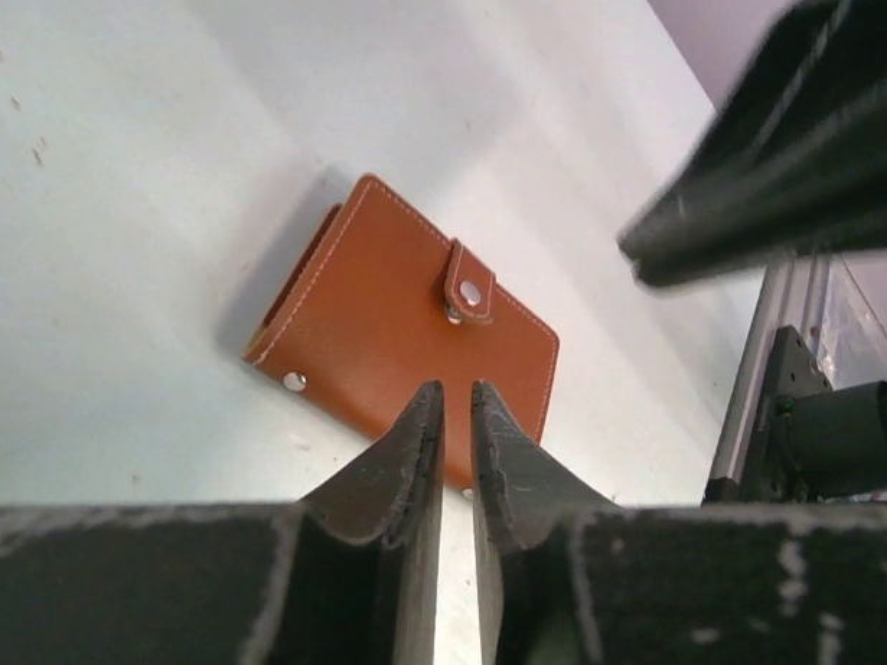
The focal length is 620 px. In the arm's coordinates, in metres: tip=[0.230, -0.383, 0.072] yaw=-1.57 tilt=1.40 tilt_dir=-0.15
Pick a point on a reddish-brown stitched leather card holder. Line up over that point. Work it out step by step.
Reddish-brown stitched leather card holder: pixel (394, 315)
Going straight down, the gripper lands at: (327, 449)
Gap right in the picture ~ 0.009 m
Gap up in the picture ~ 0.042 m
Picture right, in the arm's axes = (cos(yaw), sin(yaw)) = (cos(-1.57), sin(-1.57)) = (0.001, -1.000)
Picture up, in the arm's axes = (-sin(yaw), cos(yaw)) = (1.000, 0.001)
Move = gap right * picture right + gap up * picture up = 0.009 * (0.001, -1.000) + 0.042 * (1.000, 0.001) = (0.042, -0.009) m
New position = tip + move = (0.230, -0.383) + (0.042, -0.009) = (0.272, -0.392) m
Distance to move = sqrt(0.042**2 + (-0.009)**2) = 0.043 m
Lined up already (within 0.02 m)? 0.043 >= 0.02, so no
